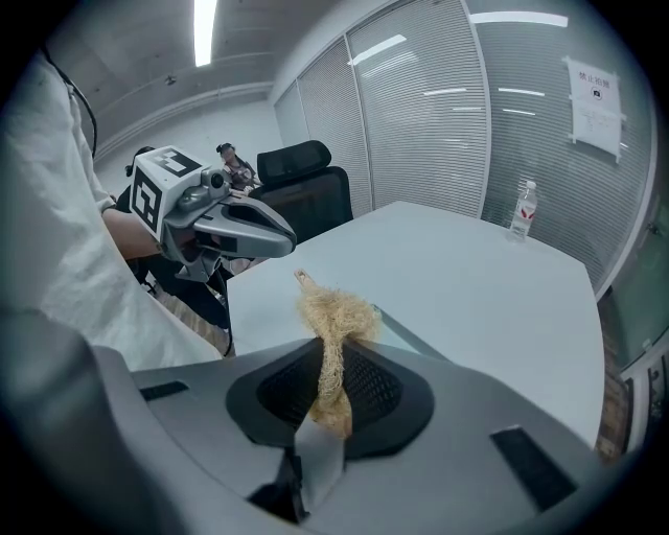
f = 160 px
camera-to-spot at <246, 312> distance: 360 millimetres.
distant one of the spot at <469, 319>, the spot at <240, 306>: The spot at <240, 306>.
farther from camera (the spot at <411, 204> vs the spot at <283, 204>): The spot at <411, 204>.
the spot at <324, 224> camera range: 755 millimetres.
the spot at <456, 242> z distance from camera: 435 millimetres.
point-to-point distance the spot at <324, 224>–the spot at <456, 242>: 560 millimetres.
